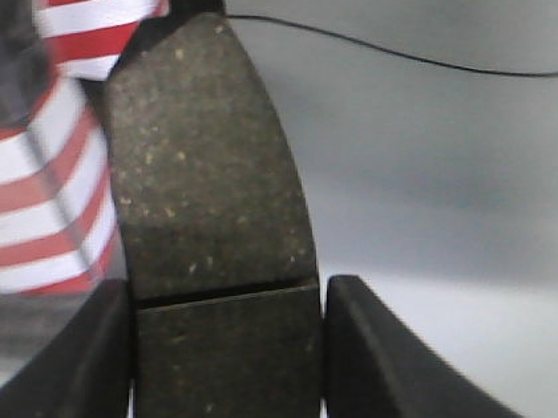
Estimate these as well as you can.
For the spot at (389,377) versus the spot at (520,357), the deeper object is the spot at (520,357).
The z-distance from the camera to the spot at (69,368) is 8.6cm.
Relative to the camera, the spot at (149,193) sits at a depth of 14.5cm.
